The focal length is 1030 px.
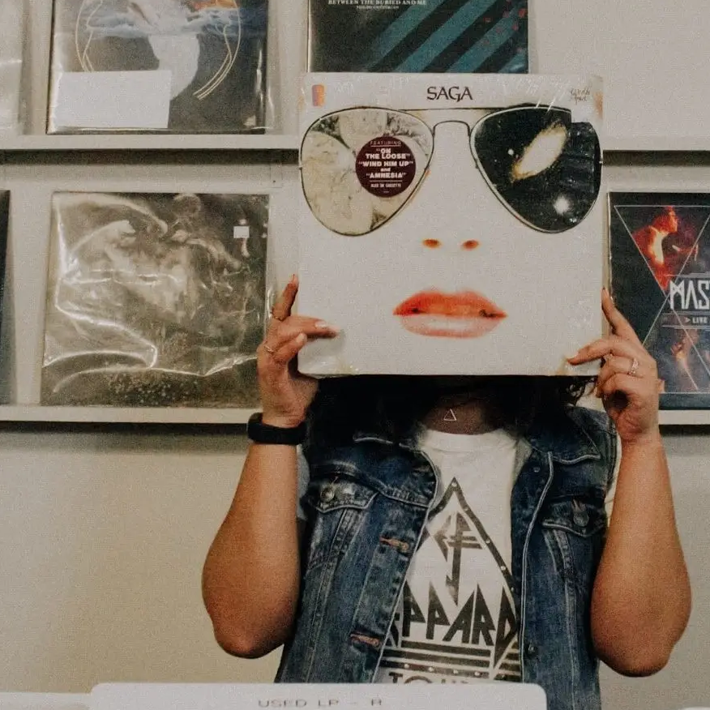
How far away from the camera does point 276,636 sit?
1.19 m

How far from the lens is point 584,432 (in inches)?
48.0

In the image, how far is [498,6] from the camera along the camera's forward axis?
173cm

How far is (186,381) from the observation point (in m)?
1.78

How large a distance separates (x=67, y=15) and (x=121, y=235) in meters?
0.40

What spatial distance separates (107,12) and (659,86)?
38.6 inches

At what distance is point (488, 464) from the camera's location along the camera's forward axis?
118 centimetres

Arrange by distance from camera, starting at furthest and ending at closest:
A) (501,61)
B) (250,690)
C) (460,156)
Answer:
1. (501,61)
2. (460,156)
3. (250,690)

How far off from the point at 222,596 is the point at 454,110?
58 cm

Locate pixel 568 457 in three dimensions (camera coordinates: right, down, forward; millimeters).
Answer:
(247, 118, 1188)

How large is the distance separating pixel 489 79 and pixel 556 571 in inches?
21.3

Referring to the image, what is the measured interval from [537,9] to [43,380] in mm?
1066

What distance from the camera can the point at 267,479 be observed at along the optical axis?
1136 millimetres

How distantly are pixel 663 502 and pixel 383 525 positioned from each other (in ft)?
1.01

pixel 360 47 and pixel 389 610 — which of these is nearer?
pixel 389 610

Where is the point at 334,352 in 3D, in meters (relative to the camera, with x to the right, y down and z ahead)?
(-0.02, 0.00, 1.08)

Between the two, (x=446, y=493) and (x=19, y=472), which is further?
(x=19, y=472)

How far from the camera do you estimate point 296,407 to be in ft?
3.76

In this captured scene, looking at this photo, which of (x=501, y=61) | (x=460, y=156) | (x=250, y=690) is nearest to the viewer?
(x=250, y=690)

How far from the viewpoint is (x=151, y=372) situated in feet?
5.86

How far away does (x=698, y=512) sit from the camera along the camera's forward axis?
1734 millimetres

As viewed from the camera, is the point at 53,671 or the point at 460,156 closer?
the point at 460,156

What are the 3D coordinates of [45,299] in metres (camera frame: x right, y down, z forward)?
(-0.53, -0.10, 1.83)
